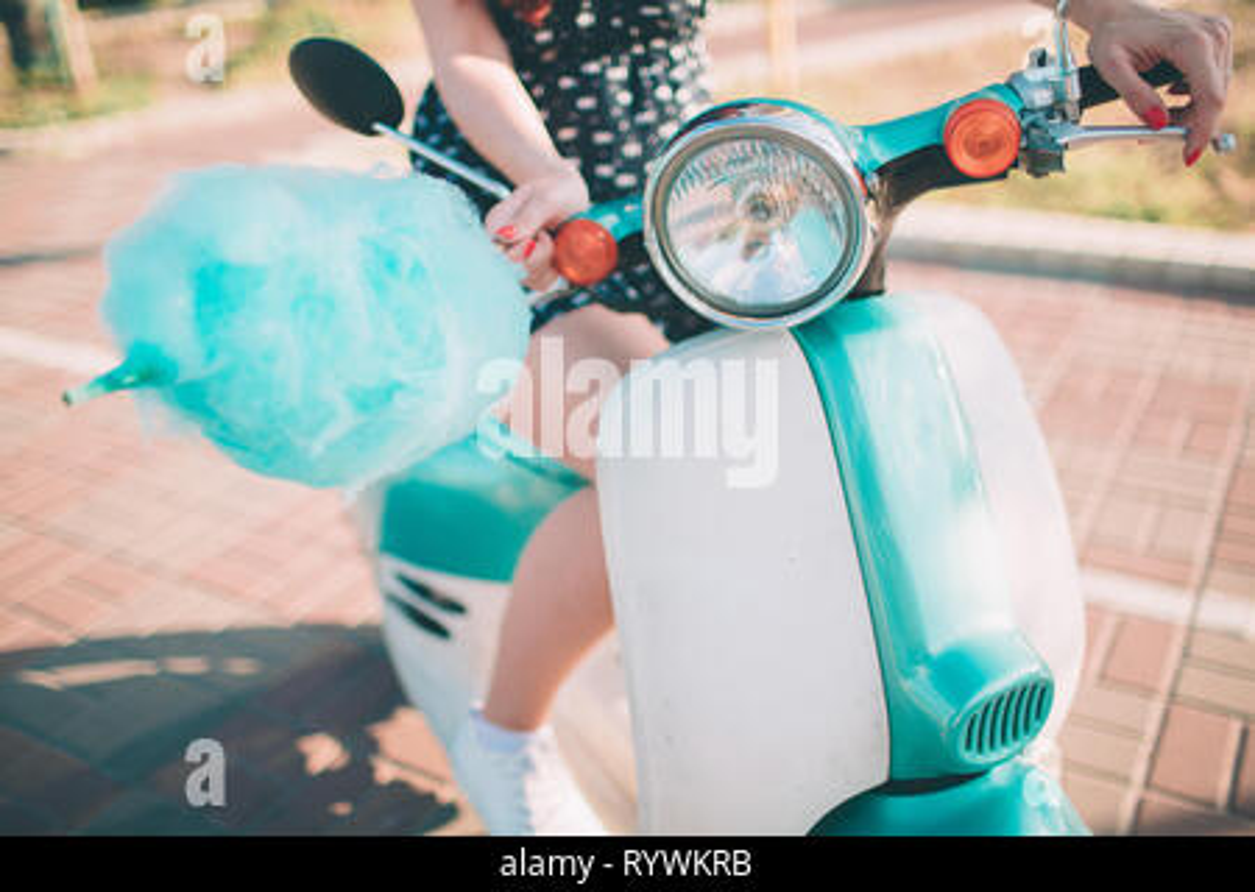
<question>What's the depth to the scooter front panel at pixel (737, 600)? Use cm. A rough figure will do.</question>
<answer>104 centimetres</answer>
<question>How far back from the lens is the brake lever? Use cm. A rough figure will do.</question>
<answer>98 centimetres</answer>
<question>Which would the camera see as farther away: the white sneaker or the cotton candy at pixel (316, 316)?</question>
<answer>The white sneaker</answer>
<question>What's the depth of the spot at (667, 402) in this frame? Use cm. A rough figure will do.</question>
<answer>106 centimetres</answer>
<question>Based on this photo, what's the distance between the cotton candy at pixel (316, 316) and the spot at (667, 402)? Use cm. A rough figure will do.</question>
<answer>26 centimetres</answer>
